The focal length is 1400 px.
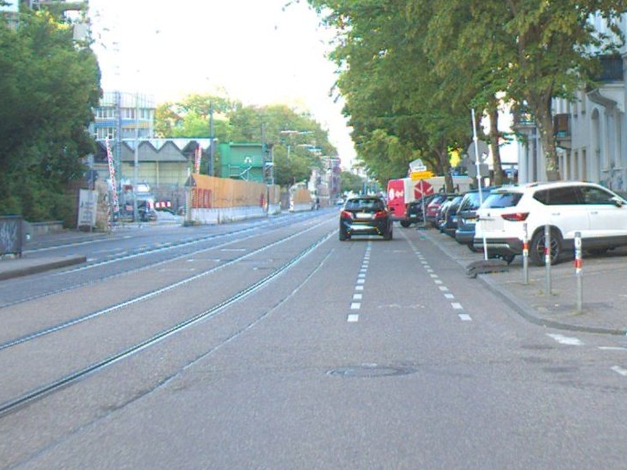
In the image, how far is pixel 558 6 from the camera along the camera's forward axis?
2884 cm

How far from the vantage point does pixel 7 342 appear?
15361 mm

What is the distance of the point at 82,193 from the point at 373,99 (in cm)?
1479

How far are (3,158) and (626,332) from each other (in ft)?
156

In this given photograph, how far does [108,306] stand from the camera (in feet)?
66.5

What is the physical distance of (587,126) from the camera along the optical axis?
56.3 m

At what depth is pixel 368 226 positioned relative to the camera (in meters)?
49.3

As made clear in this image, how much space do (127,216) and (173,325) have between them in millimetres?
63336

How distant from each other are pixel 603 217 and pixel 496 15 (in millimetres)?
4974

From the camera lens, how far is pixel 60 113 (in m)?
58.9

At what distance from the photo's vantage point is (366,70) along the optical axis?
191ft

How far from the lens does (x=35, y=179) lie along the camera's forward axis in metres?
68.6

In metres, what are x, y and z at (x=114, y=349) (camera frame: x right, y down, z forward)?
(-1.93, 1.07, 14.29)

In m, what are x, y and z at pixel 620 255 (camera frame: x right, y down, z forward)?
(6.49, 0.43, 29.18)

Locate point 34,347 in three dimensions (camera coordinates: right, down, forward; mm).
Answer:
(-2809, 1082, 14866)

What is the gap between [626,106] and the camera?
47.2m
